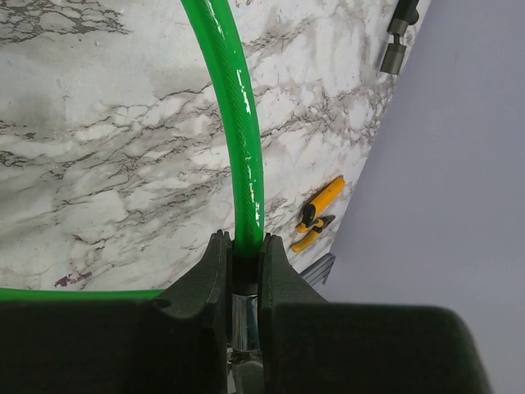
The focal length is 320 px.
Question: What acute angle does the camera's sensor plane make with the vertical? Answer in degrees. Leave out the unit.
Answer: 28

